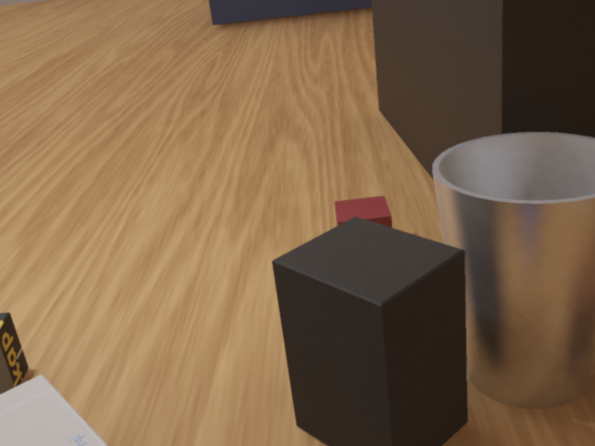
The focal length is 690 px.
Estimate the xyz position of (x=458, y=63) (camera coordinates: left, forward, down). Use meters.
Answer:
(-0.112, 0.480, -0.111)

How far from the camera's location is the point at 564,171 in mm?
342

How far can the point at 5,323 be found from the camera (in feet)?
1.271

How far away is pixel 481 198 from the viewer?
0.922 ft

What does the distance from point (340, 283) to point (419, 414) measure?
7.0cm

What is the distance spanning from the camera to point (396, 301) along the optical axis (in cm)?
26.1

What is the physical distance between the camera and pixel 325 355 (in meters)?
0.295

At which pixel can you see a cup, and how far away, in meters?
(535, 256), 0.283 meters

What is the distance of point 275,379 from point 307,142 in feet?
1.317

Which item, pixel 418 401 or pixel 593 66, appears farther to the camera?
pixel 593 66

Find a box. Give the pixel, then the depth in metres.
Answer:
(375, 338), 0.265 metres

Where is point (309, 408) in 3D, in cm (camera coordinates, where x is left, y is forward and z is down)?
(-0.6, 32.1, 8.6)

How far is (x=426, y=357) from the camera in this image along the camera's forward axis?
286 mm

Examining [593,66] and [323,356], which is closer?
[323,356]

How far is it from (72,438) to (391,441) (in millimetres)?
135

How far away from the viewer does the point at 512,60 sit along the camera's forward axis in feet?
1.302

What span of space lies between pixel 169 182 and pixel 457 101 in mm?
303

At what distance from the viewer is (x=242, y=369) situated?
38.5 cm
